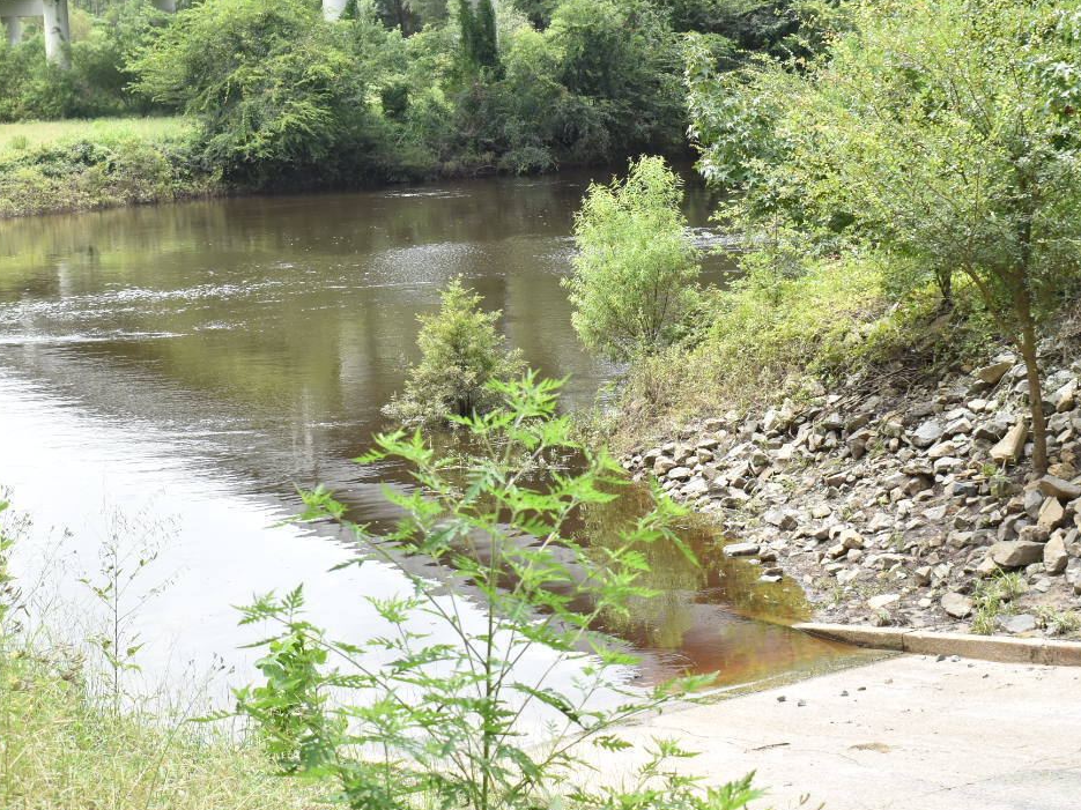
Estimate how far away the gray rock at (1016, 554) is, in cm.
984.4
